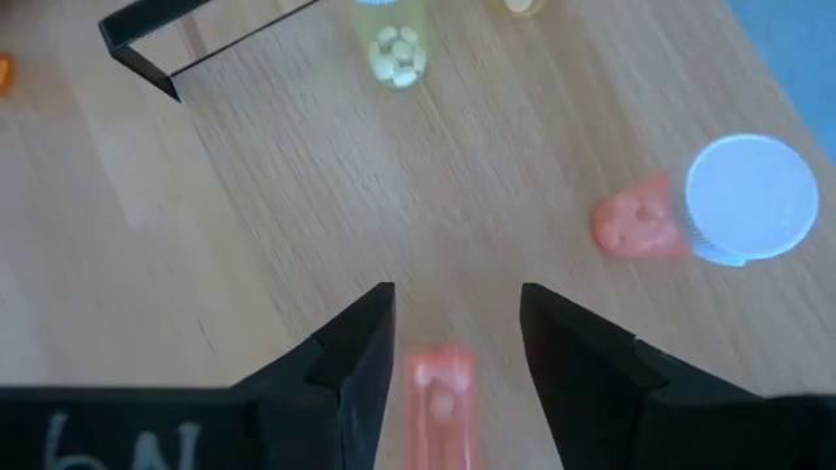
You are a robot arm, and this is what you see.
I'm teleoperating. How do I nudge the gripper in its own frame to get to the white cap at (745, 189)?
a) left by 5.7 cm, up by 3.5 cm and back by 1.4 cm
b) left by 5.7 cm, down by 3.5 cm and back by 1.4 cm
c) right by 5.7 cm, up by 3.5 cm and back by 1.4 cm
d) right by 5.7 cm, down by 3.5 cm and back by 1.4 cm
c
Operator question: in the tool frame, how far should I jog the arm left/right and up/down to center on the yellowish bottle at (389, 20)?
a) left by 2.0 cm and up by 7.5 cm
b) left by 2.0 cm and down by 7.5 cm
a
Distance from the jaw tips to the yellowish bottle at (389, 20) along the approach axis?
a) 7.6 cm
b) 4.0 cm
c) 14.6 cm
a
